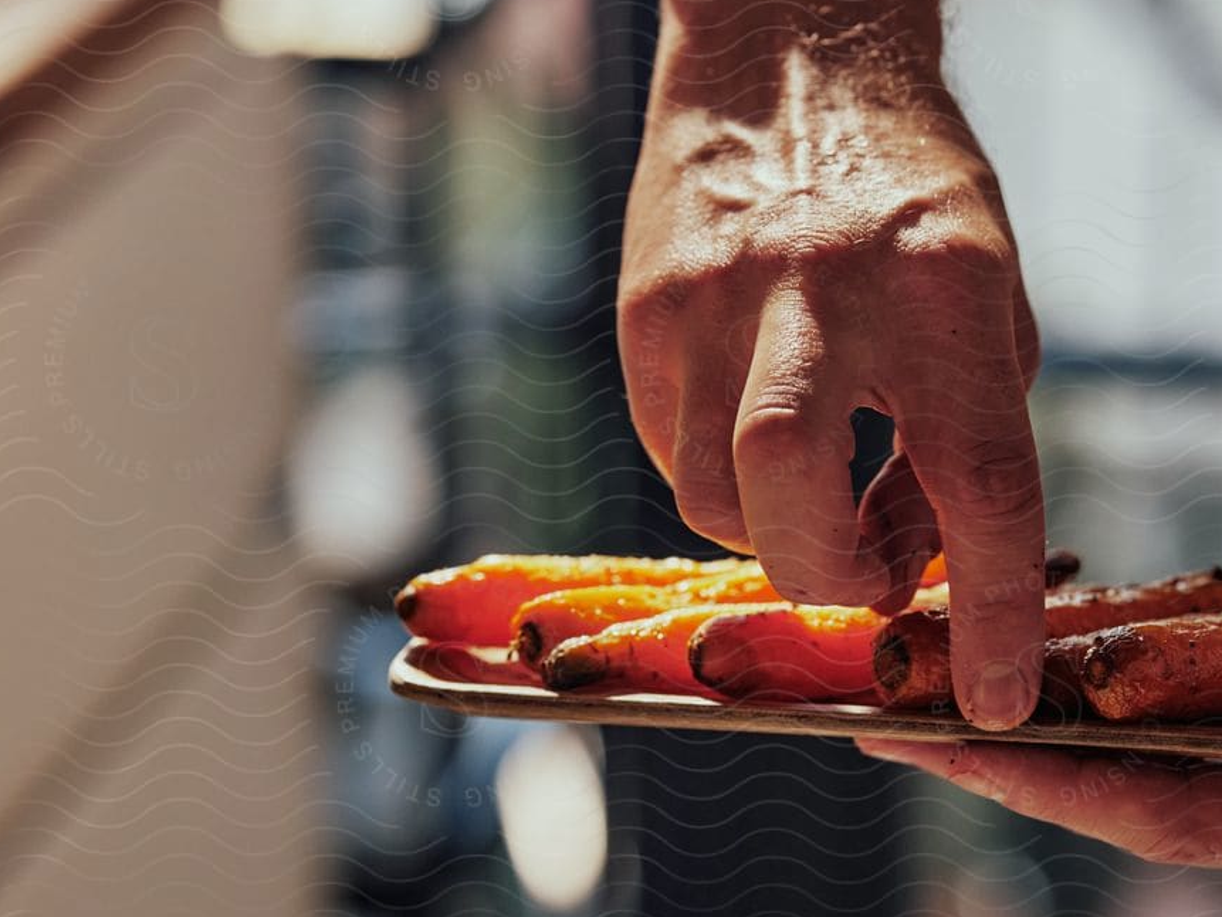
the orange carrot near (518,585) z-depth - 76 cm.
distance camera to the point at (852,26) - 71 cm.
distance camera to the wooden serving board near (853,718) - 68 cm.
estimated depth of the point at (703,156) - 70 cm.
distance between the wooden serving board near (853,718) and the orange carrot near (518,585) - 12 cm.
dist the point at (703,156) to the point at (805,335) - 7 cm.
